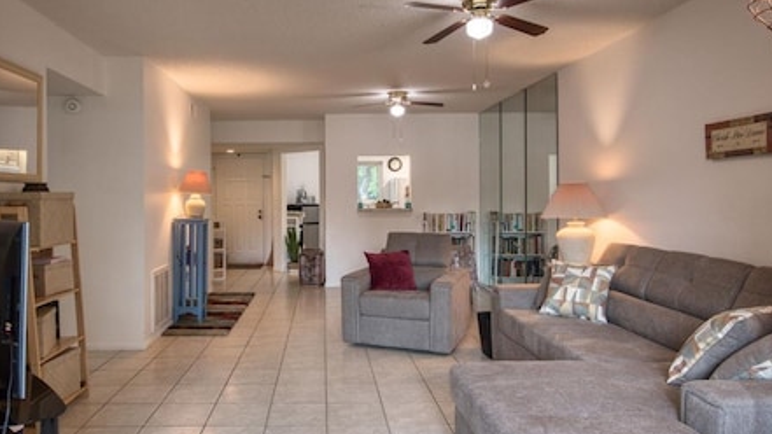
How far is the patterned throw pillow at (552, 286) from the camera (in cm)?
379.9
